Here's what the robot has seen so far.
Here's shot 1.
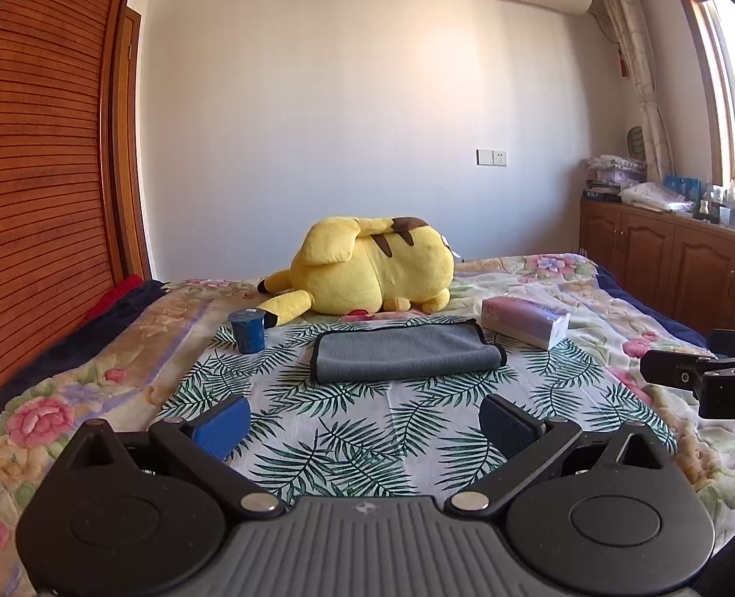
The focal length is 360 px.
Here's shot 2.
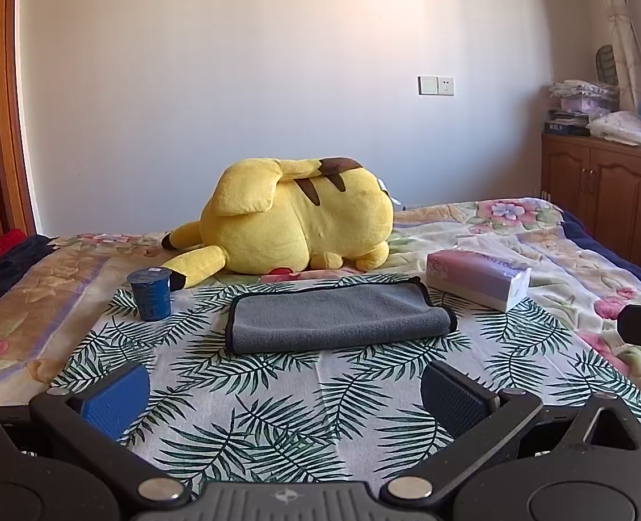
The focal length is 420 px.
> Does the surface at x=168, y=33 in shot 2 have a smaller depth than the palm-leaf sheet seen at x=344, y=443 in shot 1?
no
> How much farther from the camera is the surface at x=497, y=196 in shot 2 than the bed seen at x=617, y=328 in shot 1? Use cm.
126.1 cm
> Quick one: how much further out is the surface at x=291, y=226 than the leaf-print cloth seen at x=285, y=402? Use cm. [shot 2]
38.2 cm
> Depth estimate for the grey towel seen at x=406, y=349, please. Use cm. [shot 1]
56.6 cm
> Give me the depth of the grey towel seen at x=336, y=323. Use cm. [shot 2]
55.0 cm
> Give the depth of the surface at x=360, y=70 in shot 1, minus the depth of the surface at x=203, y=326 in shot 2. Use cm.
97.0 cm
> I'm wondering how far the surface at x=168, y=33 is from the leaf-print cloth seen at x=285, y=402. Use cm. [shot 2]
168.9 cm
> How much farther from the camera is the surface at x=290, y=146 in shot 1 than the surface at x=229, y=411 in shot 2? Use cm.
125.2 cm
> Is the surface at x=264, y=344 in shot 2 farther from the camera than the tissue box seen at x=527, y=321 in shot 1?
no
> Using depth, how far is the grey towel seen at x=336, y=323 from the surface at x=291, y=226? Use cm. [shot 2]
28.9 cm
